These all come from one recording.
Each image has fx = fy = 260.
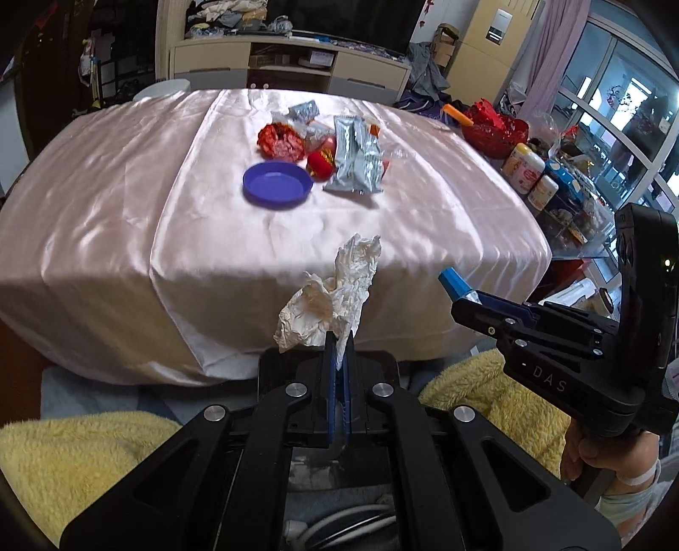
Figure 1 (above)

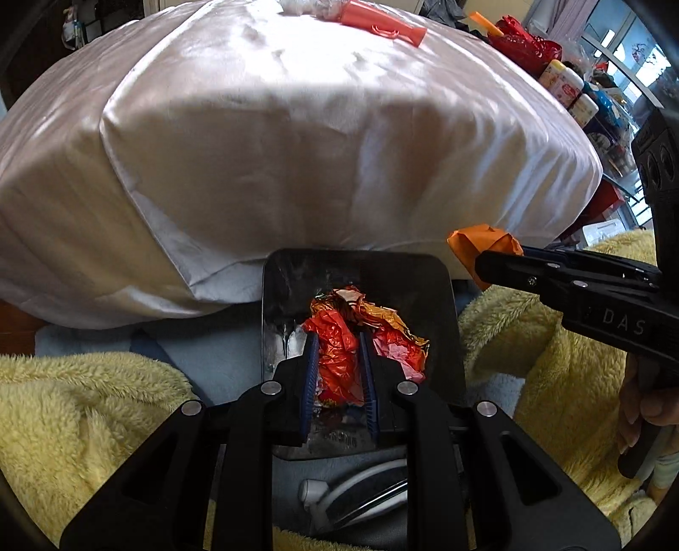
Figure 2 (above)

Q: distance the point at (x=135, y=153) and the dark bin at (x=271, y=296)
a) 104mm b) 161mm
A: b
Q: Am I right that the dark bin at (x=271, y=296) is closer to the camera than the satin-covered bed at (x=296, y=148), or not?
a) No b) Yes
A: a
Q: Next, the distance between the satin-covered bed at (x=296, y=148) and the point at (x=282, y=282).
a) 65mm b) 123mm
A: b
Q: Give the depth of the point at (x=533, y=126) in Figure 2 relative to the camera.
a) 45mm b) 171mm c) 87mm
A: b
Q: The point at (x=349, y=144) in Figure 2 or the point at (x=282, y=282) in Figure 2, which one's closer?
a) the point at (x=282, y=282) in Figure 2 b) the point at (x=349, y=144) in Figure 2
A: b
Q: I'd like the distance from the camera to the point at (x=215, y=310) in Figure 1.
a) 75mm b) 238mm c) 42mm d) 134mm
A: b
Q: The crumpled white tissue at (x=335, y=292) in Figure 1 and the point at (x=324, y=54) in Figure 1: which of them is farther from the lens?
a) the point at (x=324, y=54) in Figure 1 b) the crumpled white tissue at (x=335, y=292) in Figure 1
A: a
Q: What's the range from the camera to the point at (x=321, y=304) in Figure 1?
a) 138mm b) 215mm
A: a
